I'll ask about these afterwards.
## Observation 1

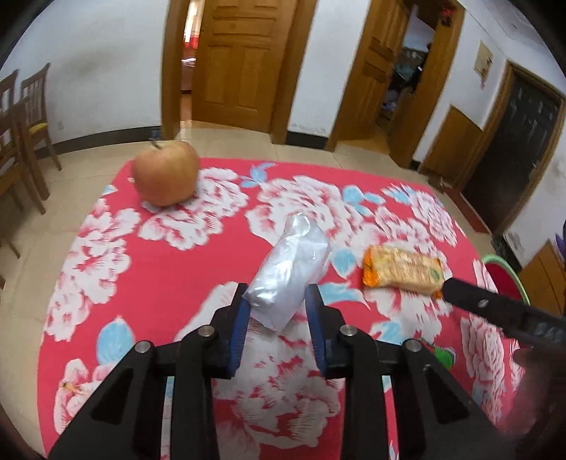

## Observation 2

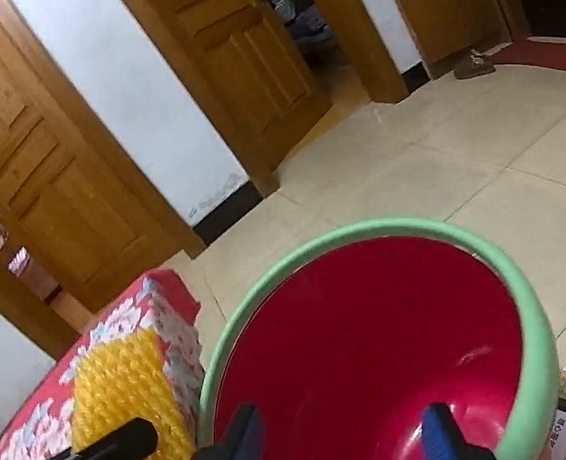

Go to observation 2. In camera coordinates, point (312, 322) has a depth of 324mm.
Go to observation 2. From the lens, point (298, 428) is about 319mm away.
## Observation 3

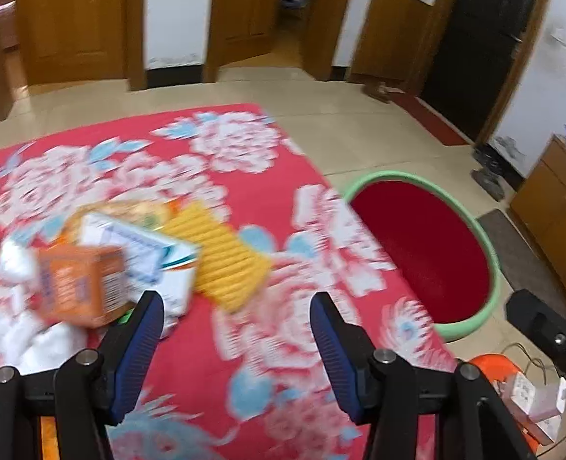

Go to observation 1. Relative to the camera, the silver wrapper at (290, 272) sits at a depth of 117mm.
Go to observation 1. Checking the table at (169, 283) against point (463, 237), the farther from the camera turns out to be point (463, 237).
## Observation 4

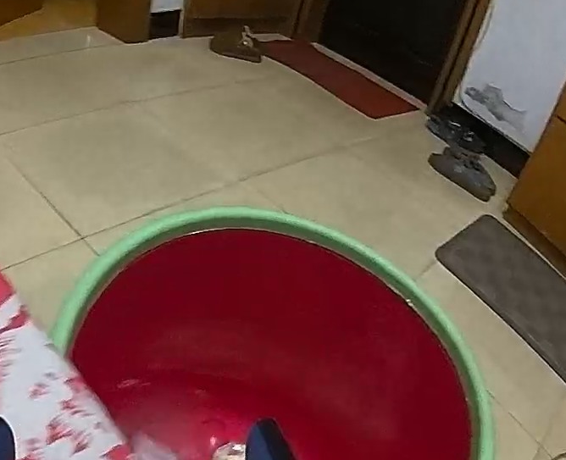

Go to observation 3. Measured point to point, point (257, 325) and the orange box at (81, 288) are 123mm apart.
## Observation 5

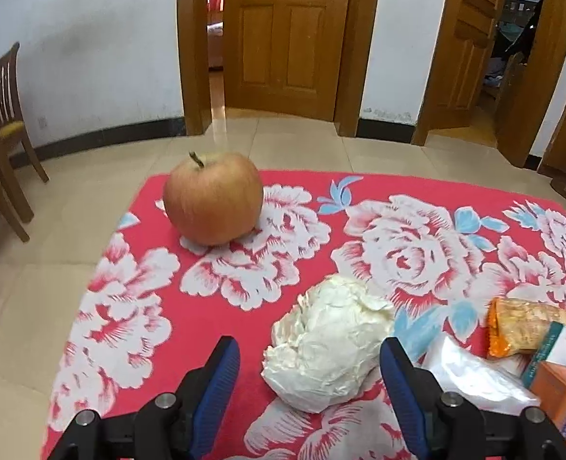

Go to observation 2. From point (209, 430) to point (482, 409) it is 258mm.
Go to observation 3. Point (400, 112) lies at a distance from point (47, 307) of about 2333mm.
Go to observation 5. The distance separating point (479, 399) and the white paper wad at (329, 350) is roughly 84mm.
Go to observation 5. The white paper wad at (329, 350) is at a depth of 111mm.
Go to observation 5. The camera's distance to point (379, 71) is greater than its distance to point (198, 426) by 1292mm.
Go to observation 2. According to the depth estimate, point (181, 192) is 1767mm from the camera.
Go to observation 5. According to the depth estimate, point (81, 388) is 128mm from the camera.
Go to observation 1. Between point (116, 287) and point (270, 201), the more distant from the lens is point (270, 201).
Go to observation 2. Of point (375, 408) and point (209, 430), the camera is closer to point (209, 430).
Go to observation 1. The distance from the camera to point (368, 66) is 1415mm.
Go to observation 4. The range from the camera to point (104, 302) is 276mm.
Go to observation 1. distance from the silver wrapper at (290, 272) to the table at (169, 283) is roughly 94mm
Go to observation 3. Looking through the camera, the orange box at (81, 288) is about 140mm away.
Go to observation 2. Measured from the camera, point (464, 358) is 325mm away.
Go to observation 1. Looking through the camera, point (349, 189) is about 284mm away.
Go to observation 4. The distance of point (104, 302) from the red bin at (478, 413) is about 219mm.
